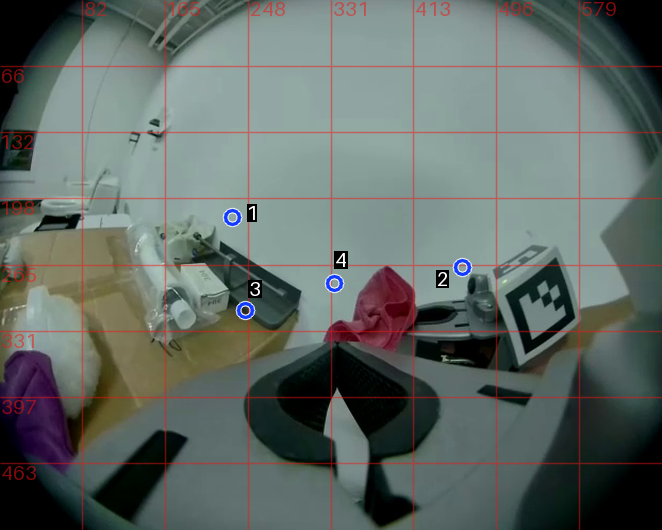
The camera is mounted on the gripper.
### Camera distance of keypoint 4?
334mm

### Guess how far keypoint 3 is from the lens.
296mm

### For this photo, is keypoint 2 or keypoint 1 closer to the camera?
keypoint 2

